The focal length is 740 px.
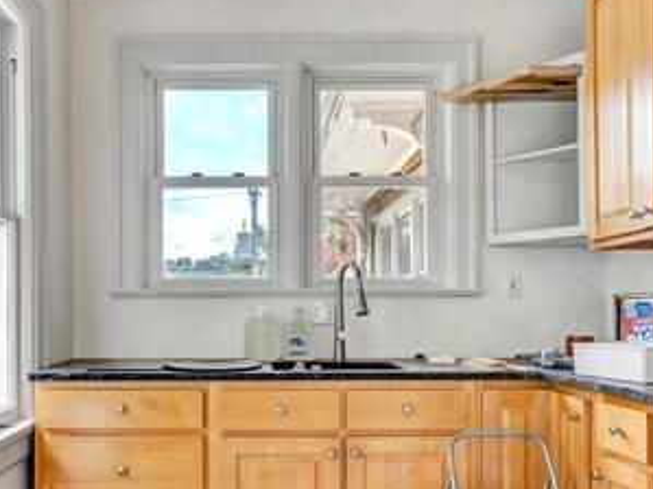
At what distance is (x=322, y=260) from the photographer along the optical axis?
331 cm

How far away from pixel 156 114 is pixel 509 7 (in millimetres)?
1615

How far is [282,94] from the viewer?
3.31m

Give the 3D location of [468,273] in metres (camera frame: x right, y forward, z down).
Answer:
(0.61, 3.31, 0.14)

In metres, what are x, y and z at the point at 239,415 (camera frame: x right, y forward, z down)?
(-0.31, 2.59, 0.61)

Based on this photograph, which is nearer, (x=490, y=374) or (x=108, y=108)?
(x=490, y=374)

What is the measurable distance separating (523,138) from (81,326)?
2090 millimetres

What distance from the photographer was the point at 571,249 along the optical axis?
3376 mm

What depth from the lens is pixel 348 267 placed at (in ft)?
10.7

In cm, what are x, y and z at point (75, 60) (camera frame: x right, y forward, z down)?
(-110, 323, -80)

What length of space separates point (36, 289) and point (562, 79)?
2176mm

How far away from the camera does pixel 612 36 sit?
2.72m

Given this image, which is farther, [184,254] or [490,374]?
[184,254]

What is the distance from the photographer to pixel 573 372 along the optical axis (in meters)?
2.57

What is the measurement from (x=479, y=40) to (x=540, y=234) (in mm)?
920

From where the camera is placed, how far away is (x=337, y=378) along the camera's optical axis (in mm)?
2623

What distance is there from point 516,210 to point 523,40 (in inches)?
29.3

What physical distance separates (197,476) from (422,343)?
1.20 m

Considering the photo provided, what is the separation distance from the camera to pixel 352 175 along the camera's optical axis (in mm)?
3358

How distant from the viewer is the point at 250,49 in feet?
10.8

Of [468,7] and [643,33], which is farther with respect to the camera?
[468,7]
